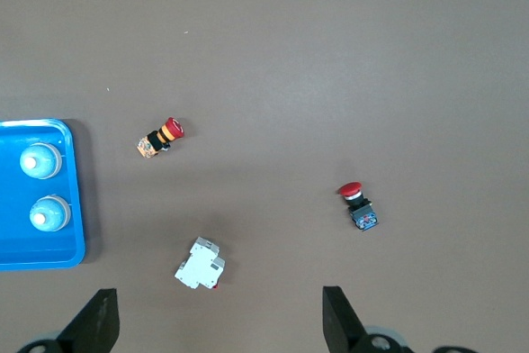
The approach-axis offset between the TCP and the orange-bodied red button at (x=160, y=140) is 42.6 cm.
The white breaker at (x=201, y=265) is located 44.9 cm from the end effector's fingertips.
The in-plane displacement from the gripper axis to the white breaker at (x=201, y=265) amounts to 5.7 cm to the left and 15.7 cm down.
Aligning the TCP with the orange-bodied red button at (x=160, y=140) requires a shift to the left.
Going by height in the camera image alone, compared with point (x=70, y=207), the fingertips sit lower.
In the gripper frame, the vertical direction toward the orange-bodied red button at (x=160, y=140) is up.
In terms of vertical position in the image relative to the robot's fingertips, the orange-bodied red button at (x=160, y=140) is further up.
